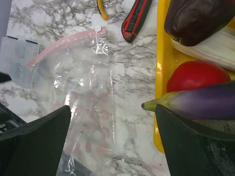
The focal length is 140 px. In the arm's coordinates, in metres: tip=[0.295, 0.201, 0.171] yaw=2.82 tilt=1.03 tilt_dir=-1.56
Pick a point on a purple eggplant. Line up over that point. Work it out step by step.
Purple eggplant: pixel (205, 102)
Going straight down, the gripper lands at: (153, 103)
Gap right in the image: about 0.085 m
Gap up in the image: about 0.004 m
Image right, in the arm's axes = (cos(yaw), sin(yaw)) = (cos(2.82), sin(2.82)) = (-0.949, 0.316)
Image up, in the arm's axes = (-sin(yaw), cos(yaw)) = (-0.316, -0.949)
Move = gap right * image right + gap up * image up = 0.085 * (-0.949, 0.316) + 0.004 * (-0.316, -0.949) = (-0.082, 0.023) m
Goal = tip + move = (0.295, 0.201) + (-0.082, 0.023) = (0.213, 0.224) m
Length of the move = sqrt((-0.082)^2 + 0.023^2) = 0.085 m
Lined up to begin with (within 0.02 m)? 0.085 >= 0.02, so no
